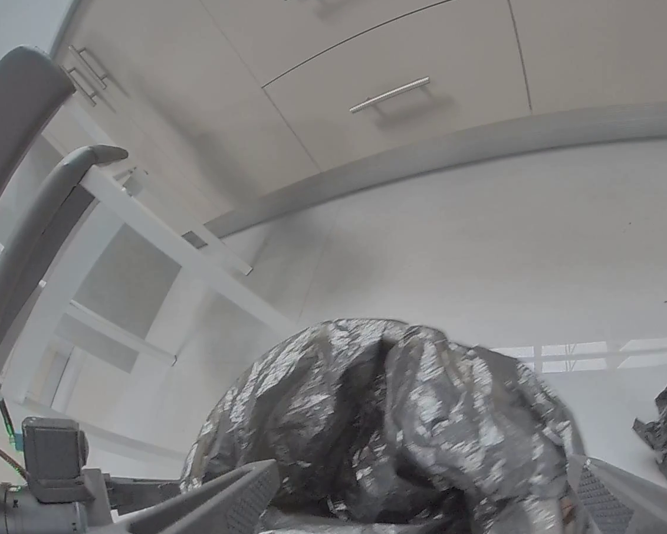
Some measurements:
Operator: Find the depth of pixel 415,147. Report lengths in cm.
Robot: 63.4 centimeters.
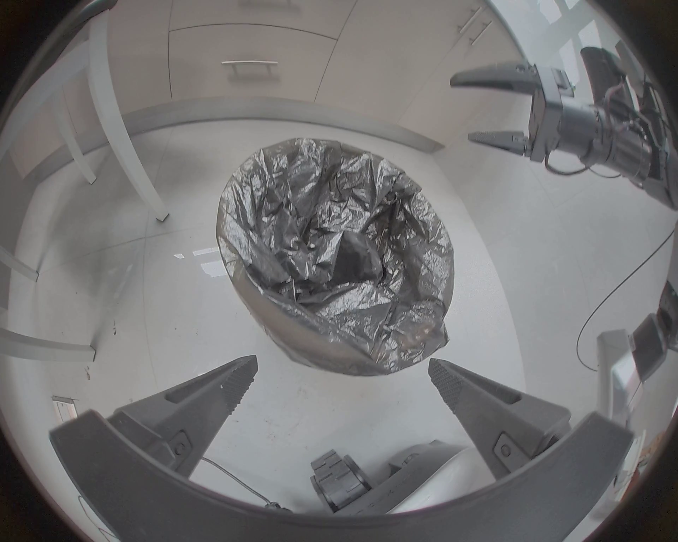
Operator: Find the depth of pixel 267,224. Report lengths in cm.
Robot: 13.6 centimeters.
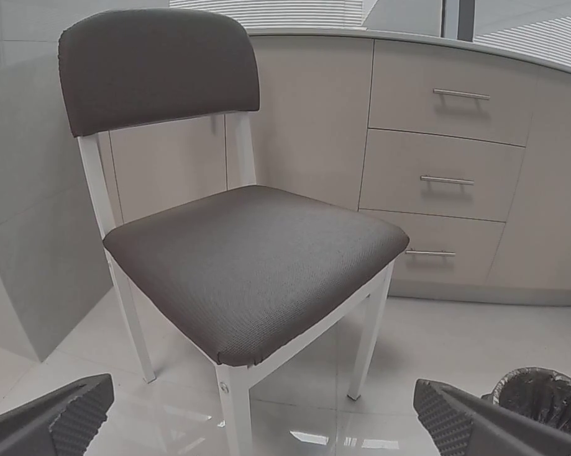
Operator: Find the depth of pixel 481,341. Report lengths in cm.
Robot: 87.6 centimeters.
